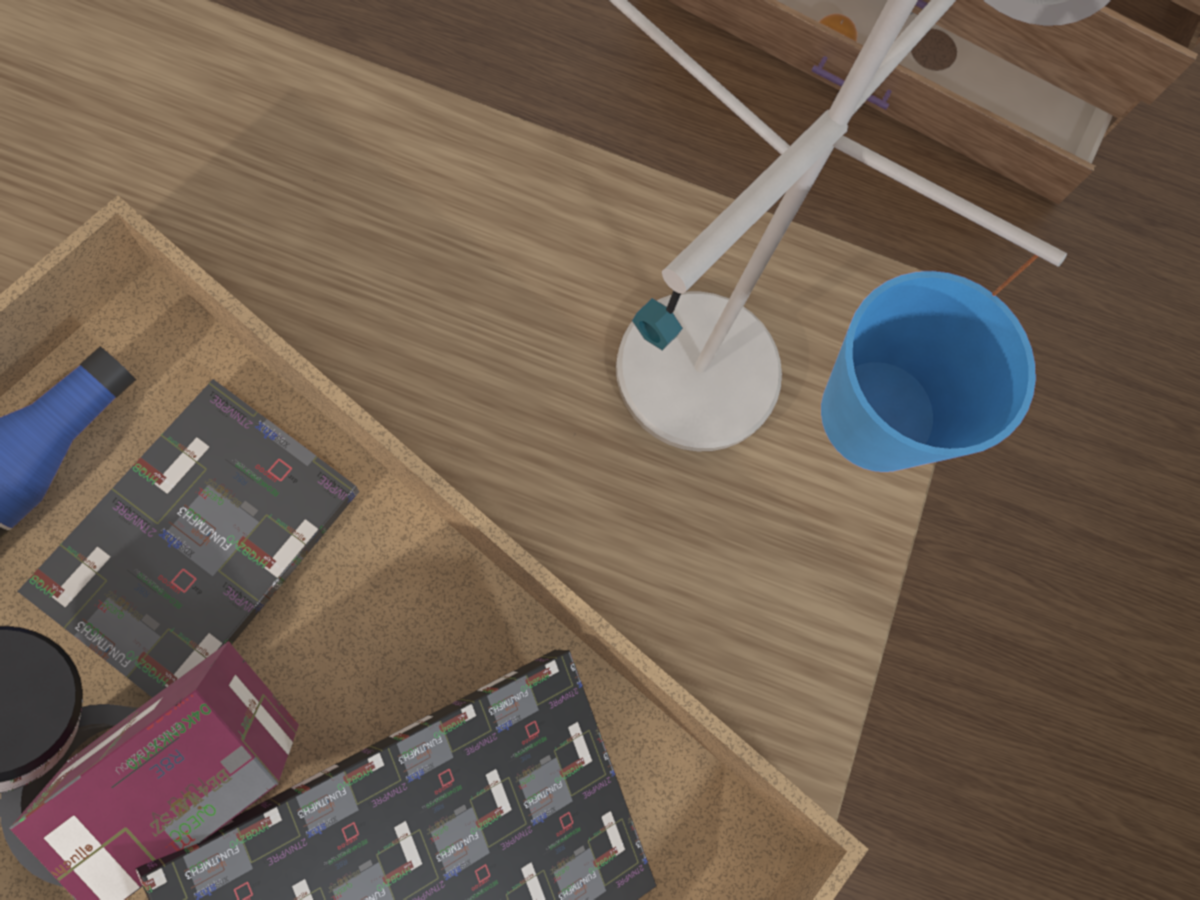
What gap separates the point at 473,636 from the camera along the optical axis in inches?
26.70

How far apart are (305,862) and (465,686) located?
0.167 metres

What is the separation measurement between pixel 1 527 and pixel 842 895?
1260 millimetres

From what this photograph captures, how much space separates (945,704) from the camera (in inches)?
62.48

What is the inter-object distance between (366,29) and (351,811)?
1582mm

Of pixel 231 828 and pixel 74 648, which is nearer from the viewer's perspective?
pixel 231 828

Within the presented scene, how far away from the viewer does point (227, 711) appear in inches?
20.25

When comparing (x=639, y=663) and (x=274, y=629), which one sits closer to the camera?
(x=639, y=663)

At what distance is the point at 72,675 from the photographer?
22.62 inches

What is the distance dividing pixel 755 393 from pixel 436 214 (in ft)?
0.863

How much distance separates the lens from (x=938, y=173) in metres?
1.841

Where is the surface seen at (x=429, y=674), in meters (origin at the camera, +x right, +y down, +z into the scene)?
(-0.108, 0.143, 0.669)

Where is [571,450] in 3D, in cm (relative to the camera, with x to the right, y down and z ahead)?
(-2.0, 0.0, 72.2)

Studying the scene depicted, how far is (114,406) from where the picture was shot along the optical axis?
696mm

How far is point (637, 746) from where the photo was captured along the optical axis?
2.197ft

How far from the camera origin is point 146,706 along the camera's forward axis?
1.835ft

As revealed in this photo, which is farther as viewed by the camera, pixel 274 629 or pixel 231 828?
pixel 274 629

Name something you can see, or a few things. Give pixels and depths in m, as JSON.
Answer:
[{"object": "cup", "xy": [927, 374], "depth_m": 0.512}, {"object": "box", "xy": [160, 779], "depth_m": 0.500}]
